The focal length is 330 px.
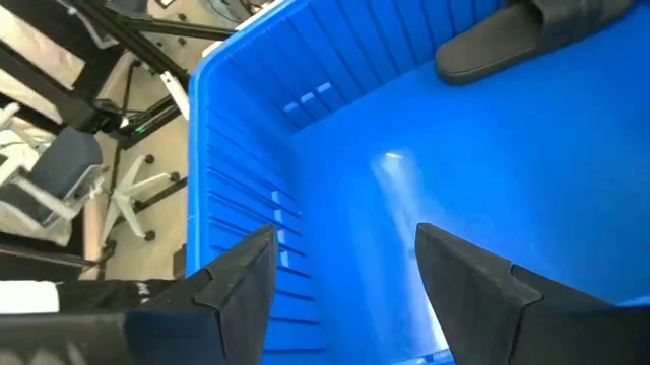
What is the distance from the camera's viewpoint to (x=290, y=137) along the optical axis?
59.5 centimetres

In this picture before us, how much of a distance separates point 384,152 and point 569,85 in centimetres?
24.5

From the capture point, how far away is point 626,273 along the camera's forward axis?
304mm

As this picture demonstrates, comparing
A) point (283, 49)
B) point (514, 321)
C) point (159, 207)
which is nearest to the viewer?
point (514, 321)

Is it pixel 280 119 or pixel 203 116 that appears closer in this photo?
pixel 203 116

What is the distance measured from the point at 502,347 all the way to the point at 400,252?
0.366m

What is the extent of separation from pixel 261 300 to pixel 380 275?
14.28 inches

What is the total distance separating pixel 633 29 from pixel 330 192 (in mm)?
431

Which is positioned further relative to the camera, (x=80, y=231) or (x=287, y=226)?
(x=80, y=231)

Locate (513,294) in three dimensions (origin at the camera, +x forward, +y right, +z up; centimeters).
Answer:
(6.3, 3.7, -2.2)

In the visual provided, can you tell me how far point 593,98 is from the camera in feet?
1.265

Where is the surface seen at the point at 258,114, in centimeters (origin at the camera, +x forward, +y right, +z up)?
(52.2, -10.2, 10.4)

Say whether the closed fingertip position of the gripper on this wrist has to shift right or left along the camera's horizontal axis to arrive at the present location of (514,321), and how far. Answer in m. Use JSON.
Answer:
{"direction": "right", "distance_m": 0.026}

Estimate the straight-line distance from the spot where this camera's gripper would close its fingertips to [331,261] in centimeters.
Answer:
36.7

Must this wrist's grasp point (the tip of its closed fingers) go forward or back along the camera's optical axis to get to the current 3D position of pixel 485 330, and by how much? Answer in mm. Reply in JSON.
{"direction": "back", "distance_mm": 38}

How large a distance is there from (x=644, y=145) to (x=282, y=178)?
44.0cm

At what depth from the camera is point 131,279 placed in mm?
1935

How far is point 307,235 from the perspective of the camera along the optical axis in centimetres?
50.2

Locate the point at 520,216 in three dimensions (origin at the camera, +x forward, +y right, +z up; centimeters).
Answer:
(37.0, 22.3, -4.2)

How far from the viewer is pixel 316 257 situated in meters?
0.478

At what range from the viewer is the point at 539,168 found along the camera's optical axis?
1.256 ft

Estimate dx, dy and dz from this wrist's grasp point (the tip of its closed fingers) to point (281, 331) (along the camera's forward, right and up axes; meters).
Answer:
(0.239, -0.054, -0.142)

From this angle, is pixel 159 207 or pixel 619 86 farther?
pixel 159 207

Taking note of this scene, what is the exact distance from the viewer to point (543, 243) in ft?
1.139

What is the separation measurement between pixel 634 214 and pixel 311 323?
36.2cm

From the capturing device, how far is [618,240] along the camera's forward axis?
0.318m

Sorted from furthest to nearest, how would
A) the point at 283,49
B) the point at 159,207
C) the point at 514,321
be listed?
the point at 159,207 → the point at 283,49 → the point at 514,321
